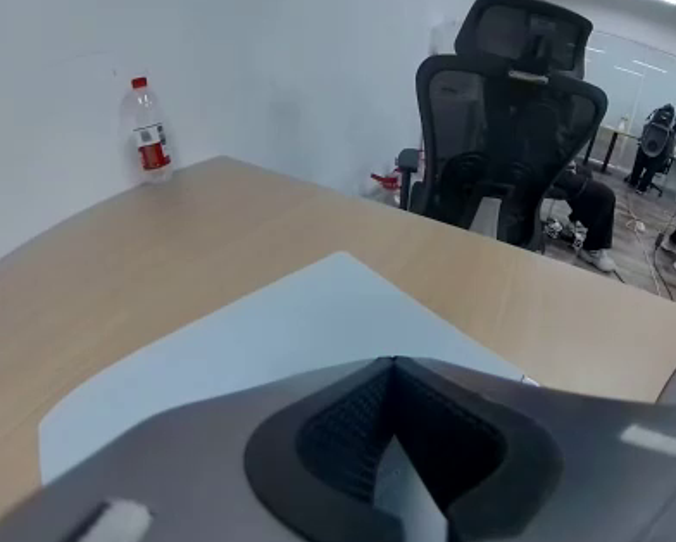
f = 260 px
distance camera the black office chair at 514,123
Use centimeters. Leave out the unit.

50.7

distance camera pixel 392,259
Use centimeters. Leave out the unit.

30.1

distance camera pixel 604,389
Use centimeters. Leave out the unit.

14.4

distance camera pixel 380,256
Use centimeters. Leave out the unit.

30.9

